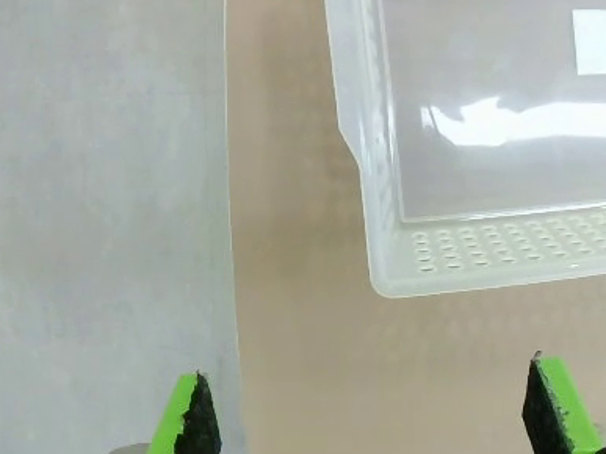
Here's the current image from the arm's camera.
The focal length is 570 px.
| 3D dist the surface at (597, 227) to the surface at (318, 191) (centimetres) | 15 |
| Euclidean the surface at (603, 119)–the surface at (60, 435) (centimetres) | 149 |
| estimated depth of the surface at (597, 227) (centimetres) | 25 |
| the surface at (318, 191) distance to camera (centimetres) | 30 |
| the surface at (36, 442) z-depth (centimetres) | 138 |
